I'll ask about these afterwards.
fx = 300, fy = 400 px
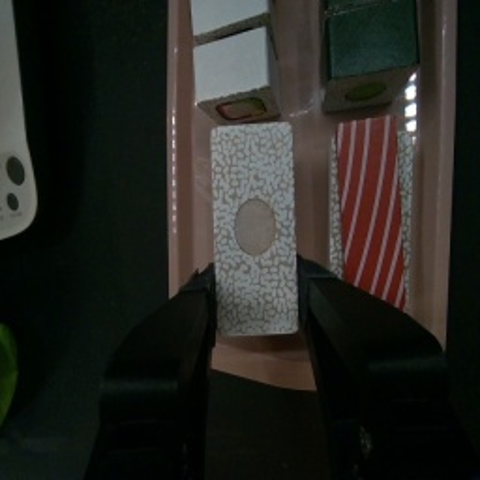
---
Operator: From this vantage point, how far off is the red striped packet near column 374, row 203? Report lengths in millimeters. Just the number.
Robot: 133
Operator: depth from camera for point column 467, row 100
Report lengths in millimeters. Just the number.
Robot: 149
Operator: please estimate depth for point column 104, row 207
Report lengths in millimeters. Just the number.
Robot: 203
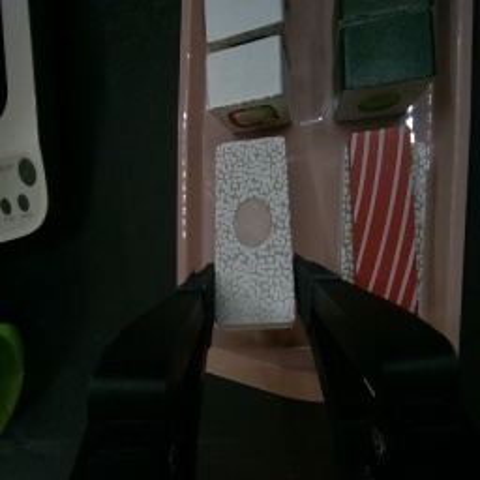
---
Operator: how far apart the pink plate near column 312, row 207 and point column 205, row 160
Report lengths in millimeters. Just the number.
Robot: 69
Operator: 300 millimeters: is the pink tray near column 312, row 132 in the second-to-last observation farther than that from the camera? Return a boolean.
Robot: false
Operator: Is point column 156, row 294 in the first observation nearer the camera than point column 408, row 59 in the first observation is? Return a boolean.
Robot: false
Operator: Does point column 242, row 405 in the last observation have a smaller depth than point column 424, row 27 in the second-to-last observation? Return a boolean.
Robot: false
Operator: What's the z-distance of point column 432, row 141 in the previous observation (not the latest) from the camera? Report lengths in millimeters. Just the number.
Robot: 148
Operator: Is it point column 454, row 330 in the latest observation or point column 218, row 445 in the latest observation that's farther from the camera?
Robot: point column 218, row 445 in the latest observation
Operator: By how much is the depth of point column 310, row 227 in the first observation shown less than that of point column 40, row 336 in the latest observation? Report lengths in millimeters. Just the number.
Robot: 60
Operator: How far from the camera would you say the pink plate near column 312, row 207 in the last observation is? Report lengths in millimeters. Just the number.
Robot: 165
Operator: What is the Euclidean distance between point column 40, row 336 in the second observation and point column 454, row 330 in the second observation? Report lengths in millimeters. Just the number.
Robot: 274
